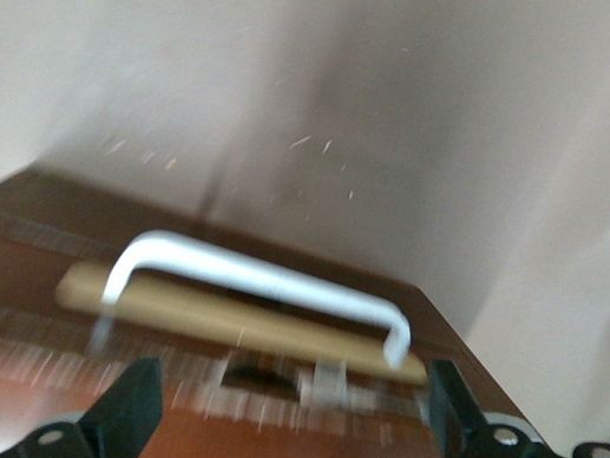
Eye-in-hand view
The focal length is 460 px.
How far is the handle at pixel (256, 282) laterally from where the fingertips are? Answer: 26 millimeters left
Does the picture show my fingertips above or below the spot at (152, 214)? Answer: below
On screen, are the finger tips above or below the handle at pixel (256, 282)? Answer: below
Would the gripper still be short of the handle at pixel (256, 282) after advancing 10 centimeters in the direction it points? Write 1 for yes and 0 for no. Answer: 0
